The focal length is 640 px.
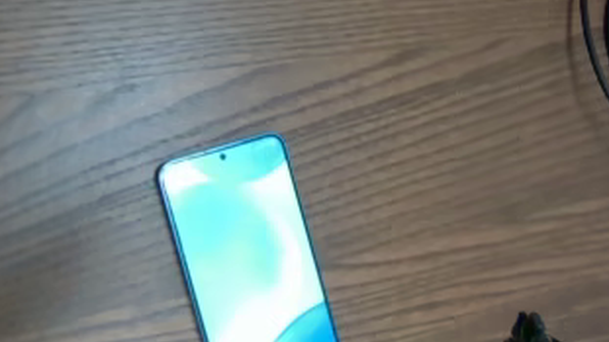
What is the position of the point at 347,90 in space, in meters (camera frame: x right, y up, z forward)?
(0.025, 0.049, 0.395)

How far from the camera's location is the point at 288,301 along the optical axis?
36.5cm

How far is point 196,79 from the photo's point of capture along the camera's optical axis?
0.353 metres

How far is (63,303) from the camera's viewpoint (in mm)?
319

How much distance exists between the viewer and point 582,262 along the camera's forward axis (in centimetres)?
47.2

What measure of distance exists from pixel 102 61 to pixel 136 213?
8.5cm

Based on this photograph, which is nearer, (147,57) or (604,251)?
(147,57)

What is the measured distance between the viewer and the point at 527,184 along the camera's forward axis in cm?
45.3

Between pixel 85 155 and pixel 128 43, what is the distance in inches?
2.59

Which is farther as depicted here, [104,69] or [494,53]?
[494,53]

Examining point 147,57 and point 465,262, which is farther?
point 465,262

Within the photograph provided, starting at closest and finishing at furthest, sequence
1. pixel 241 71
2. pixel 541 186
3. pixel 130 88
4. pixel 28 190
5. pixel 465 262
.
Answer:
1. pixel 28 190
2. pixel 130 88
3. pixel 241 71
4. pixel 465 262
5. pixel 541 186

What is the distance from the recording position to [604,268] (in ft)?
1.578

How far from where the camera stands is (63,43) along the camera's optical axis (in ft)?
1.053

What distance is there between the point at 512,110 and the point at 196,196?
0.229m

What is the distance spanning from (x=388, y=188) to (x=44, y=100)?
0.695ft

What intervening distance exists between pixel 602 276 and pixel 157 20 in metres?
0.352

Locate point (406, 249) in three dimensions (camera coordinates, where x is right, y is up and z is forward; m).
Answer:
(0.061, -0.048, 0.410)

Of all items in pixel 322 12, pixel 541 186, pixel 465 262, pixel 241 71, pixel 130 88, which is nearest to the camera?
pixel 130 88

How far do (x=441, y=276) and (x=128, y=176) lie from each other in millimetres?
208

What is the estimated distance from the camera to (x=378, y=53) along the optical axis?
406 millimetres

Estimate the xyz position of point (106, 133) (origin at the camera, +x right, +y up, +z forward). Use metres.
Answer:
(-0.106, 0.020, 0.330)

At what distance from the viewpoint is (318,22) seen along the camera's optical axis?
388 millimetres
